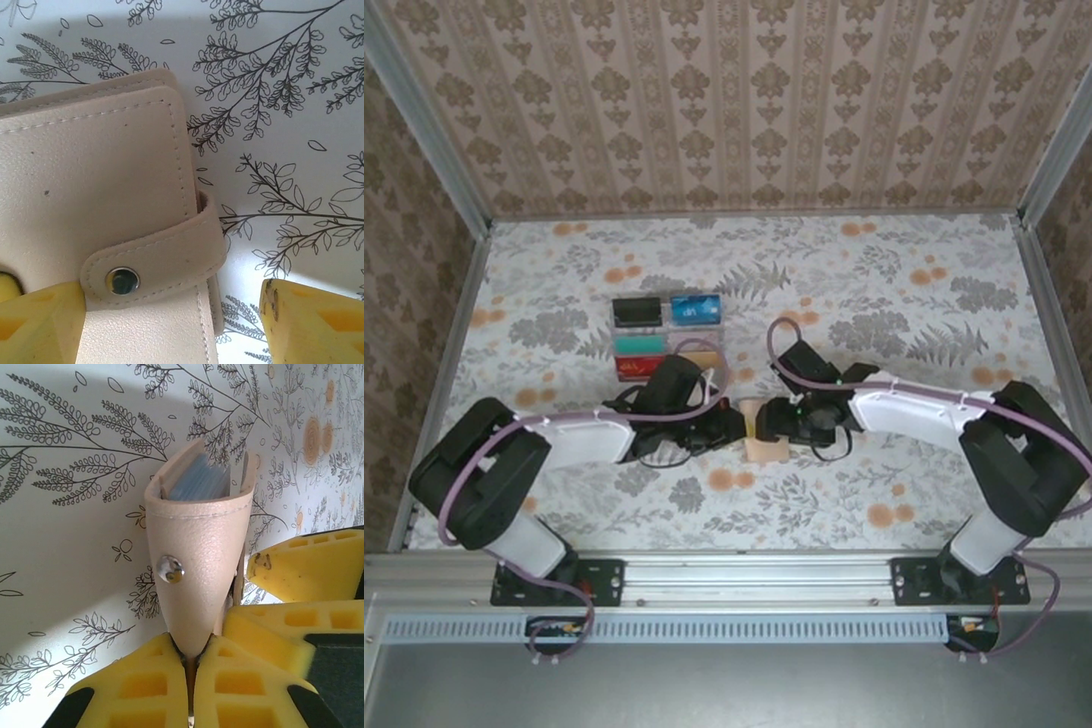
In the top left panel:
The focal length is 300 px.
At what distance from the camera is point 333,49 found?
8.4cm

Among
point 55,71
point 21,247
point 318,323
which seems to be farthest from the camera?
point 55,71

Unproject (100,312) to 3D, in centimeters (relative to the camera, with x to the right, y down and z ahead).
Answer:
(-2.7, 4.3, 9.6)

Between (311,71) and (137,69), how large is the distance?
5.6 cm

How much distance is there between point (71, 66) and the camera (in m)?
0.112

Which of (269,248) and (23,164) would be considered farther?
(269,248)

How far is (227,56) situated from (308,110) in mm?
30

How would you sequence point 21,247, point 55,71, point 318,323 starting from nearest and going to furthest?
1. point 318,323
2. point 21,247
3. point 55,71

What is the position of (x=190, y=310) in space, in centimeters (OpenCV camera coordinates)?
(0.3, 4.3, 10.0)

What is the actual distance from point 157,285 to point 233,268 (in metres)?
0.035

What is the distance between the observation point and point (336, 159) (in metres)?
0.091

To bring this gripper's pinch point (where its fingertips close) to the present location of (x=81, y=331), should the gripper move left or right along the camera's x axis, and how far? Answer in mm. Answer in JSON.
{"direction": "left", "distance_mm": 29}

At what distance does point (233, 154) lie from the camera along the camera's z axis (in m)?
0.101

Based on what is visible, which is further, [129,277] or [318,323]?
[129,277]

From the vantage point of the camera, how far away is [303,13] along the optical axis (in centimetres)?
8.4

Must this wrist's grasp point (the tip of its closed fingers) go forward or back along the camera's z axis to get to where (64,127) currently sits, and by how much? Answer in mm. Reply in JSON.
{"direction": "back", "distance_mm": 17}

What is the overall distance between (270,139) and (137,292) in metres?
0.063

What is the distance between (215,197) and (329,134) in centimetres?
4.2

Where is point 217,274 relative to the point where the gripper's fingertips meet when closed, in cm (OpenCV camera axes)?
(1.6, 0.0, 2.1)

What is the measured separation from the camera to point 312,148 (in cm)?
9.2

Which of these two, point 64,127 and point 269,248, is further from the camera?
point 269,248

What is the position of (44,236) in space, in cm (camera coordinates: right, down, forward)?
(-4.1, 1.6, 8.5)

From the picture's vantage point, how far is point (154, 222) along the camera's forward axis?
87mm

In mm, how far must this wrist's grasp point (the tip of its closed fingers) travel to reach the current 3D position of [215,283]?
23

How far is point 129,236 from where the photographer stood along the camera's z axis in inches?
3.44

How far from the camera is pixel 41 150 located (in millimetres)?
77

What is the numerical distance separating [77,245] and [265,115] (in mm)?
70
